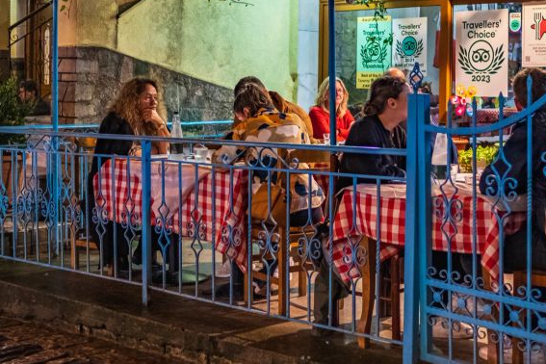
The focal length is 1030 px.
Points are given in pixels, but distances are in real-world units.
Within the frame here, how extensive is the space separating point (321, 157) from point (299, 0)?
5.82 m

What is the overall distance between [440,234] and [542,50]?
5181 millimetres

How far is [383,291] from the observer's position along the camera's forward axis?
6.47 meters

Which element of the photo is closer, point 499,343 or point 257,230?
point 499,343

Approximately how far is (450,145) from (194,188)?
2.19 metres

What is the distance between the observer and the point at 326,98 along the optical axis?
32.3 feet

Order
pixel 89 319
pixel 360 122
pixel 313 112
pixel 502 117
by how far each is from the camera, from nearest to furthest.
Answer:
pixel 502 117
pixel 360 122
pixel 89 319
pixel 313 112

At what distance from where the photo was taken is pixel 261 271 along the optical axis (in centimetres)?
741

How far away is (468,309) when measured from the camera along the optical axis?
18.2ft

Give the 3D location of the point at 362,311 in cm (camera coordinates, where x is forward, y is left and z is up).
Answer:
(582, -51, -73)

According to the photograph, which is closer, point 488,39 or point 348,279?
point 348,279

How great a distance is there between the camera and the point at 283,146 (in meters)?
5.83

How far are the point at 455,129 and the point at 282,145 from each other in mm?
1107

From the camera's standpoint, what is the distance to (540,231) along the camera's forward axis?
4.97 m

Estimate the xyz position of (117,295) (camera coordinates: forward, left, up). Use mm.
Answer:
(7328, 1090, -796)

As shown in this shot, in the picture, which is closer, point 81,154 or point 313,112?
point 81,154

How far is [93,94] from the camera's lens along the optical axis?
11615 mm

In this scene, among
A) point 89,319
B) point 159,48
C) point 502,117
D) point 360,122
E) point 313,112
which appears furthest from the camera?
point 159,48

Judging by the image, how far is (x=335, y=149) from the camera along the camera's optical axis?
18.7 ft

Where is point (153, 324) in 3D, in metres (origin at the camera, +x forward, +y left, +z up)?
(6.58, 0.75, -0.90)

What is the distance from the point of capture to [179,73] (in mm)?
12506

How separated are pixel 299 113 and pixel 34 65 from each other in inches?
353

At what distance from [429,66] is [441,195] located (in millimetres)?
5979
